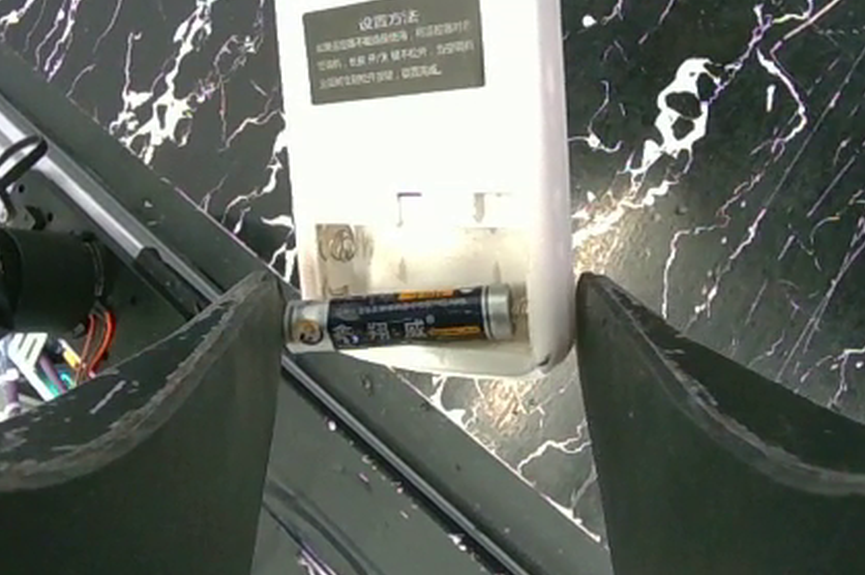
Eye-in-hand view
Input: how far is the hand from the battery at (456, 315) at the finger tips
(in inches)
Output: roughly 0.5 inches
